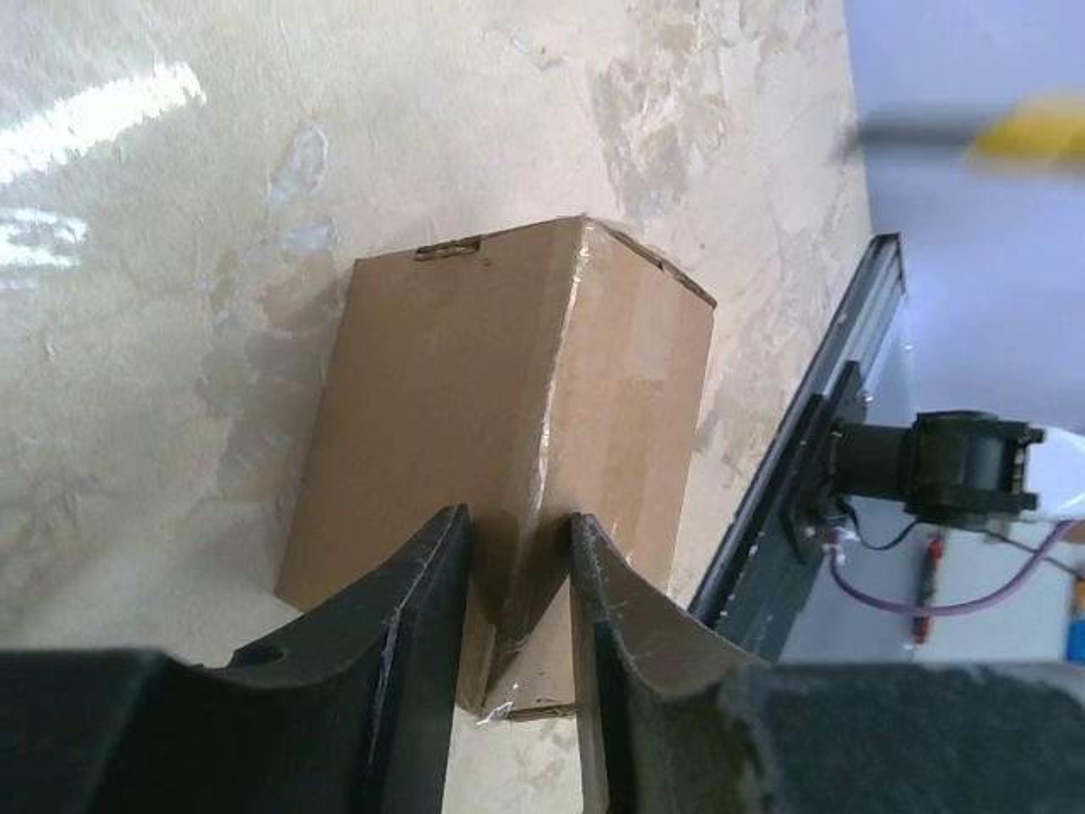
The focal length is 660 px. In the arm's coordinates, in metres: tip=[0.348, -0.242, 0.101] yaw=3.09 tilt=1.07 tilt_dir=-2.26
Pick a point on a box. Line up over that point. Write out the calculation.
Box: at (509, 407)
Going straight down, the gripper lands at: (516, 521)
Gap right in the image ≈ -0.001 m
Gap up in the image ≈ 0.025 m
Image right, in the arm's axes = (cos(yaw), sin(yaw)) = (cos(3.09), sin(3.09)) = (-0.999, 0.052)
Image up, in the arm's axes = (-sin(yaw), cos(yaw)) = (-0.052, -0.999)
Move = gap right × image right + gap up × image up = -0.001 × (-0.999, 0.052) + 0.025 × (-0.052, -0.999) = (0.000, -0.025) m
New position = tip + move = (0.348, -0.242) + (0.000, -0.025) = (0.348, -0.267) m
Distance to move = √(0.000² + (-0.025)²) = 0.025 m
Lined up to begin with (within 0.02 m)? 0.025 ≥ 0.02, so no
